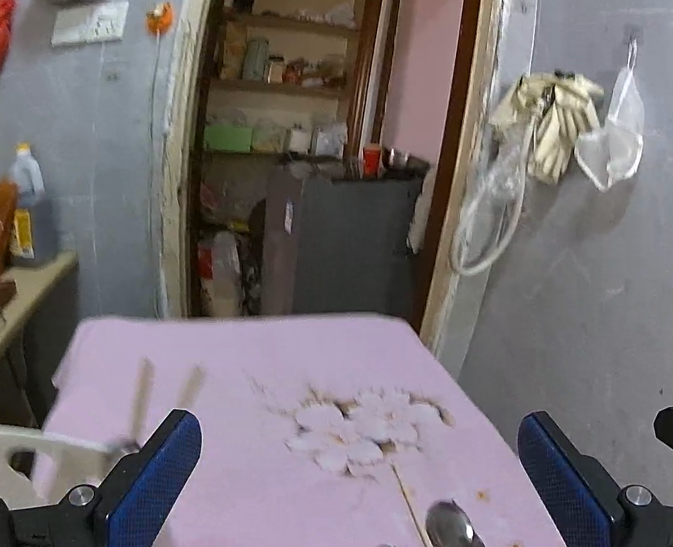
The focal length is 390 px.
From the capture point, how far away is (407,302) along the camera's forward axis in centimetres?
147.8

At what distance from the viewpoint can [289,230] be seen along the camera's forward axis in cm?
130.1

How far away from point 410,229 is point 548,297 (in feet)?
2.102

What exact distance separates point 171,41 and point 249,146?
1.195 m

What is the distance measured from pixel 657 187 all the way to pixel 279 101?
1891mm

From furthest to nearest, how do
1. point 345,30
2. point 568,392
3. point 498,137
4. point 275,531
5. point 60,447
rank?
point 345,30, point 498,137, point 568,392, point 275,531, point 60,447

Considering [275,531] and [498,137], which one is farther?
[498,137]

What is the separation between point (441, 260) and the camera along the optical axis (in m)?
1.033

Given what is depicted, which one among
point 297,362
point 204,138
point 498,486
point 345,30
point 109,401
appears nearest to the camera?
point 498,486

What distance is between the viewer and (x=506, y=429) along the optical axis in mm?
909

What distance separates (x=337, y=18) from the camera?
1791 mm

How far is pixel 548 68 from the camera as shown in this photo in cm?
76.7

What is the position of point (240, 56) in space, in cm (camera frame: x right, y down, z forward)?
(-51.5, -114.2, 174.8)

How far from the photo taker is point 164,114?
2.247 ft

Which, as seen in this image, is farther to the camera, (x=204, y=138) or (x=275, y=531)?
(x=204, y=138)

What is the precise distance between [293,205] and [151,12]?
796 millimetres

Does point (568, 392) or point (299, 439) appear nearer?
point (299, 439)

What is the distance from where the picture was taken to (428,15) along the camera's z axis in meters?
1.366

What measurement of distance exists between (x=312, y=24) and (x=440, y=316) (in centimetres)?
170.1

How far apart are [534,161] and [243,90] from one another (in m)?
1.666

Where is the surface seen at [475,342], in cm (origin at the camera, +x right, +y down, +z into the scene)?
(41.2, 20.3, 108.0)

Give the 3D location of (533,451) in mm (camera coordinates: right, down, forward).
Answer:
(55, 49, 88)

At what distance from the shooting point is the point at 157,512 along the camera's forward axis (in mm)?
72
